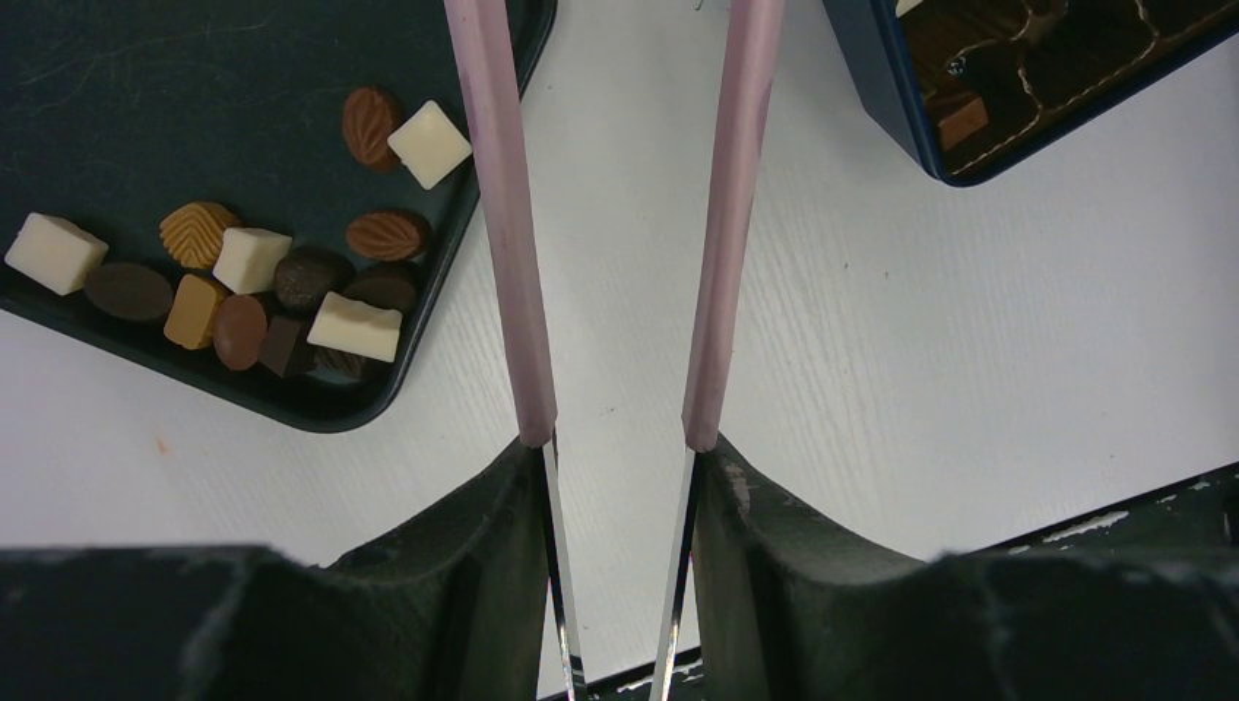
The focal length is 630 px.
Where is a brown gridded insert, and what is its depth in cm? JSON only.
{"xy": [1035, 51], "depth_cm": 23.6}
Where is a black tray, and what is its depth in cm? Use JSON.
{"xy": [174, 98], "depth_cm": 27.6}
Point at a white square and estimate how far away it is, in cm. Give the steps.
Location: (427, 142)
Edge pixels: (409, 120), (450, 171)
Size in the image = √((450 − 409)² + (171 − 120)²) = 65 px
True size ≈ 2.7 cm
Depth = focal length × true size ÷ size in the image = 630 × 2.7 ÷ 65 = 26.2 cm
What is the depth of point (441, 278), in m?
0.274
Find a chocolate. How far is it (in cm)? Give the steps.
Location: (316, 270)
Edge pixels: (280, 302), (334, 253)
Size in the image = √((334 − 280)² + (302 − 253)²) = 73 px
True size ≈ 3.2 cm
Depth = focal length × true size ÷ size in the image = 630 × 3.2 ÷ 73 = 27.6 cm
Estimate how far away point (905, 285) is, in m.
0.307
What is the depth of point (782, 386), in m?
0.315
